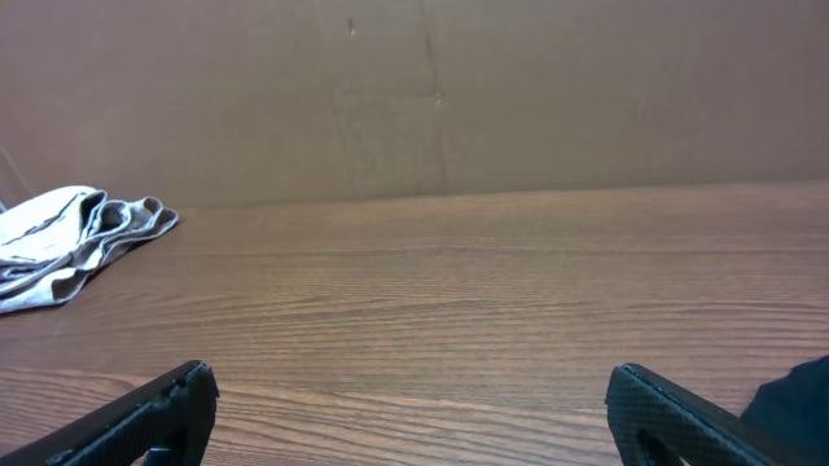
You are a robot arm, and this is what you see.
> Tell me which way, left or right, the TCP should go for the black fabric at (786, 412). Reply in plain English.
To bring the tool in line with the black fabric at (786, 412), nudge it right.
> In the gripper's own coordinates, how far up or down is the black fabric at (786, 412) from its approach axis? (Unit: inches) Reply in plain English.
For the arm to point straight at the black fabric at (786, 412), its up/down shift in the gripper's own frame is 5.3 in down.
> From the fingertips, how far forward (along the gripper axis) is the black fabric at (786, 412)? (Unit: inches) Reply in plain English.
Along the tool axis, the black fabric at (786, 412) sits beyond the tool tip by 4.6 in.
